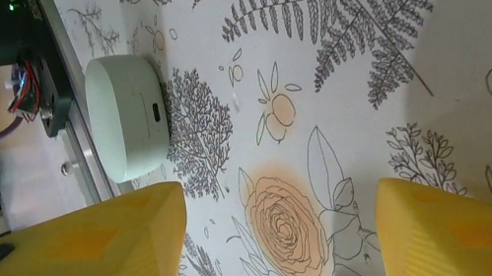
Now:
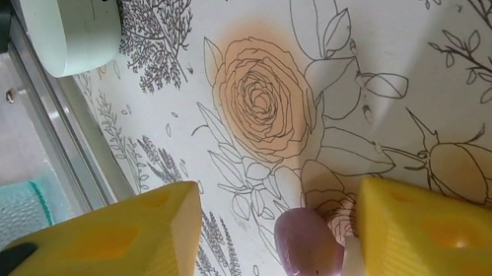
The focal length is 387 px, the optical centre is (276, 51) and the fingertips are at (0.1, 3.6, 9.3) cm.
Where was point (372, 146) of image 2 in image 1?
out of view
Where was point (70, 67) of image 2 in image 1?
[128, 175]
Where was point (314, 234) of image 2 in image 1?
out of view
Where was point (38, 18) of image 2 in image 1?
[105, 135]
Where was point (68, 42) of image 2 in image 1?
[128, 157]
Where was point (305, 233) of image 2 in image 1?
out of view
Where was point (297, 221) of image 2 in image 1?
out of view
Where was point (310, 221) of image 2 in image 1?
out of view
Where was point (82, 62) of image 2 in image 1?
[138, 171]
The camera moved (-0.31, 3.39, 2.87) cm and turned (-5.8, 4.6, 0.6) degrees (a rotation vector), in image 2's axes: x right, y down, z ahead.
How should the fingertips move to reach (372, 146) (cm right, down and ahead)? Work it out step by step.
Same point in image 1: out of view, so can't triangulate
Depth by eye ≈ 8.9 cm
Right of the camera = (x − centre x) × depth ÷ focal length = (372 − 276) × 8.9 ÷ 387 = 2.2 cm
Down from the camera = (y − centre y) × depth ÷ focal length = (146 − 51) × 8.9 ÷ 387 = 2.2 cm
From the fingertips = (right, down, depth) − fingertips = (2.2, 2.2, 8.9) − (0.1, 3.6, 9.3) = (2.1, -1.4, -0.4) cm
Between the fingers? maybe
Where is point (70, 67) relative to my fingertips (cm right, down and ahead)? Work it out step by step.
Same point in image 1: (128, 175)
Lens distortion: small
Corrected for the turn = (128, 175) rotated by (5.8, -4.6, -0.6) degrees = (97, 138)
Shift in y = 138 − 67 = 71 px
Pixels from centre = 138 − 51 = 87 px
Depth = (focal length × move down − pixels from centre × move ahead) ÷ shift = (387 × 3.39 − 87 × 2.87) ÷ 71 = (1311.93 − 249.69) ÷ 71 = 1062.24 ÷ 71 = 15.0 cm
Right of the camera = (x − centre x) × depth ÷ focal length = (70 − 276) × 15.0 ÷ 387 = -8.0 cm
Down from the camera = (y − centre y) × depth ÷ focal length = (67 − 51) × 15.0 ÷ 387 = 0.6 cm
From the fingertips = (right, down, depth) − fingertips = (-8.0, 0.6, 15.0) − (0.1, 3.6, 9.3) = (-8.1, -3.0, 5.7) cm
Between the fingers? no
